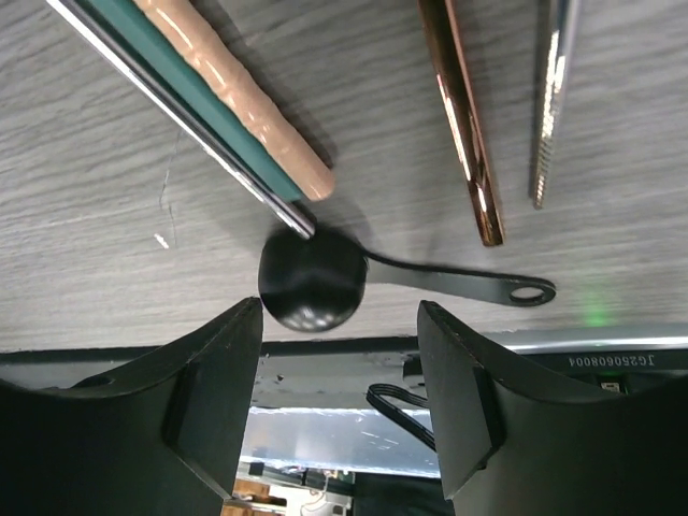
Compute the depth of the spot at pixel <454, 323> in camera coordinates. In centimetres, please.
About 11.8 cm.
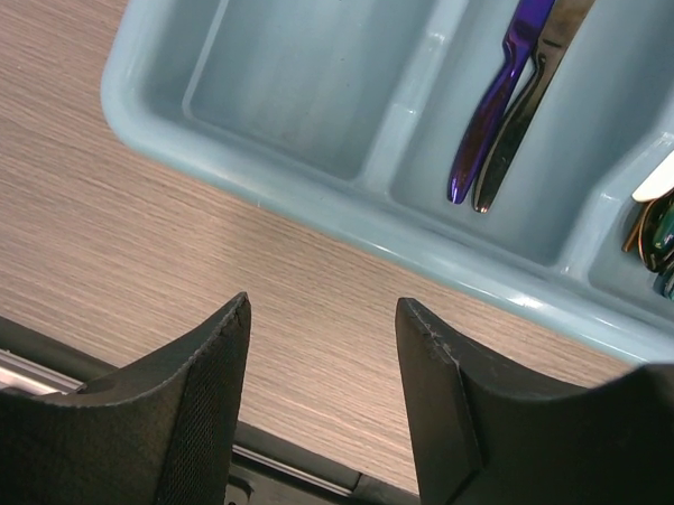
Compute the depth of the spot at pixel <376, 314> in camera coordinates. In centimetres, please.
About 30.1 cm.
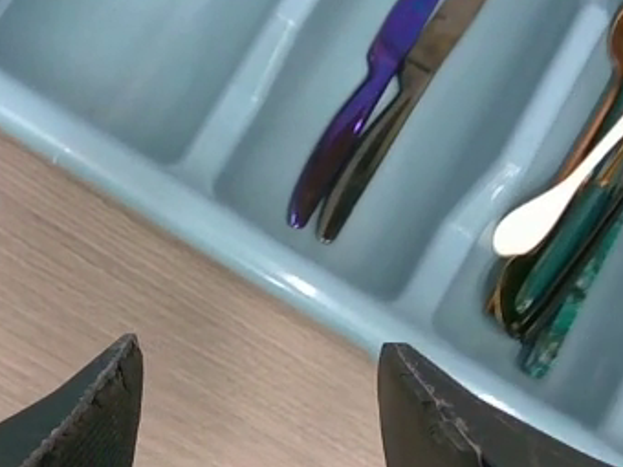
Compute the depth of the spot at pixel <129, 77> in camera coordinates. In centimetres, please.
About 36.4 cm.
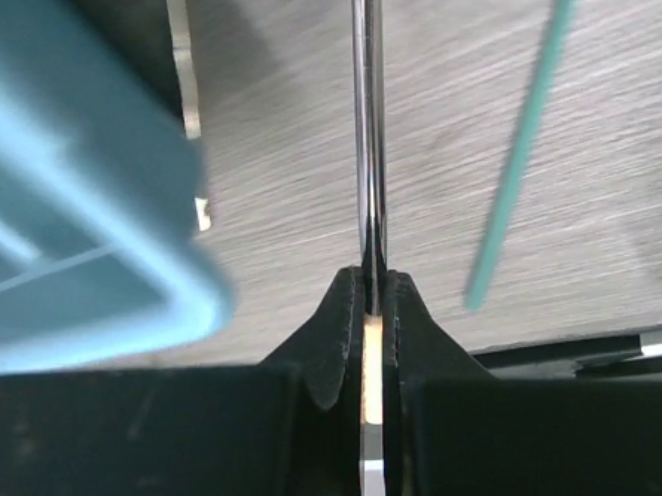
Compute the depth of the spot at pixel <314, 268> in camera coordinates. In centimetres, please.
About 32.1 cm.
